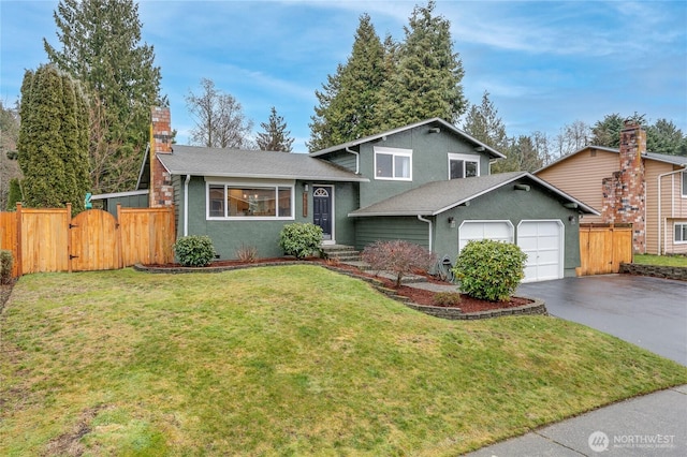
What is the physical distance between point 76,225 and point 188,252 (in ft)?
10.1

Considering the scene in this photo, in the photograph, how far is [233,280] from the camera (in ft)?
33.0

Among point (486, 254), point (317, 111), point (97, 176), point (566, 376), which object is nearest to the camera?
point (566, 376)

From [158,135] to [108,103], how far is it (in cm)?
1365

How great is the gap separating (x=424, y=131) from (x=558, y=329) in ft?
35.9

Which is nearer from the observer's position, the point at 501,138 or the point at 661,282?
the point at 661,282

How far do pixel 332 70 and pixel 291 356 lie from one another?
34513mm

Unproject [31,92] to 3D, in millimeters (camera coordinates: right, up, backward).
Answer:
(-11883, 5175, -15953)

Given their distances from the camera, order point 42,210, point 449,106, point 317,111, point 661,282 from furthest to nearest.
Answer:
point 317,111
point 449,106
point 661,282
point 42,210

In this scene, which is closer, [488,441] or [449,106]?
[488,441]

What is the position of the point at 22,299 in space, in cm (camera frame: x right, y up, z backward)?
(-607, -135, -790)

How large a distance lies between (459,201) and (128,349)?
971 cm

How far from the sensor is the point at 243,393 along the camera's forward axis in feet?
15.4

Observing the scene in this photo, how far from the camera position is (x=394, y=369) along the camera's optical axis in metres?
5.61

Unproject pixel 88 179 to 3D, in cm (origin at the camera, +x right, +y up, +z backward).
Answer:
(-1051, 201, -1725)

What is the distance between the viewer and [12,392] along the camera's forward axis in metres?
4.48

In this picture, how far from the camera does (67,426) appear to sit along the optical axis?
3.90 meters

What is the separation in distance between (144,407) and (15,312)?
4.39m

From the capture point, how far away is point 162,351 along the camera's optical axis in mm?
5535

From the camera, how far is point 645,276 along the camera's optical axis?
16.2 meters

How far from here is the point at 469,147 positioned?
18.3m

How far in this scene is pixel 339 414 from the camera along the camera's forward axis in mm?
4539

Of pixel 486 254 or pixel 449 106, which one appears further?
pixel 449 106
